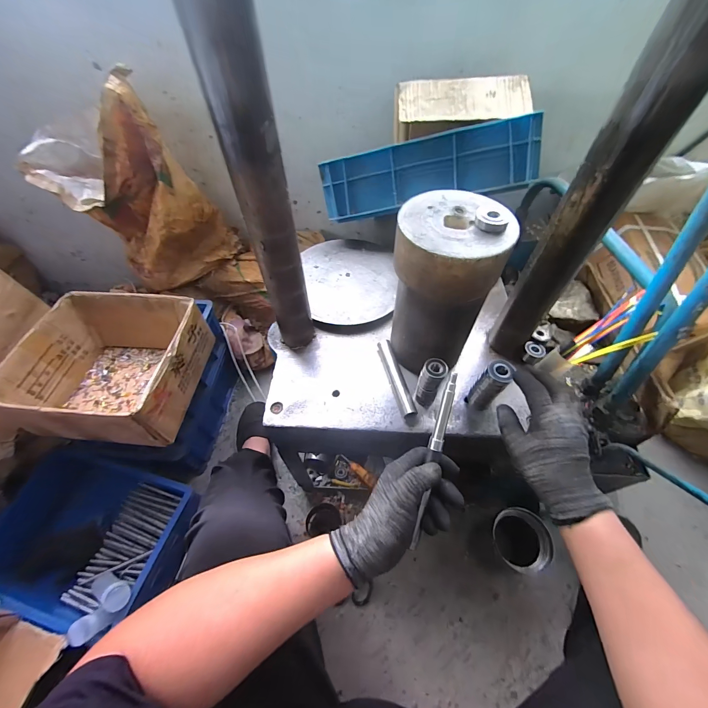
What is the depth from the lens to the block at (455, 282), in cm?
47.6
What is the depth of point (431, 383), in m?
0.479
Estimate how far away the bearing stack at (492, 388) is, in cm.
48.9
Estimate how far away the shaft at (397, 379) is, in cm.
54.5
